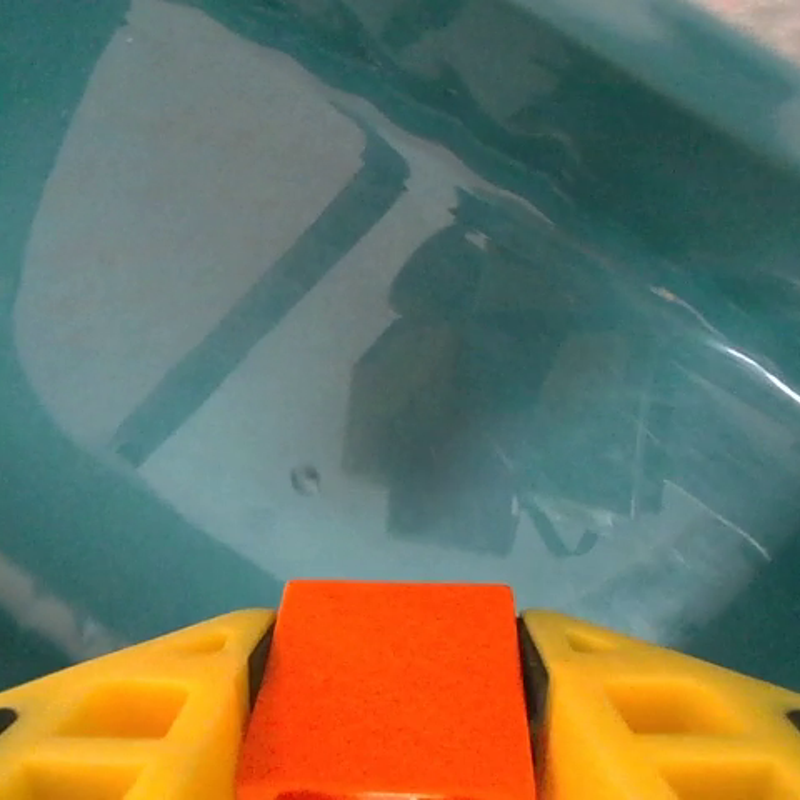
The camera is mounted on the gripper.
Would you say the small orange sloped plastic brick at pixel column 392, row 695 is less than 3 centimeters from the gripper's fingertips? yes
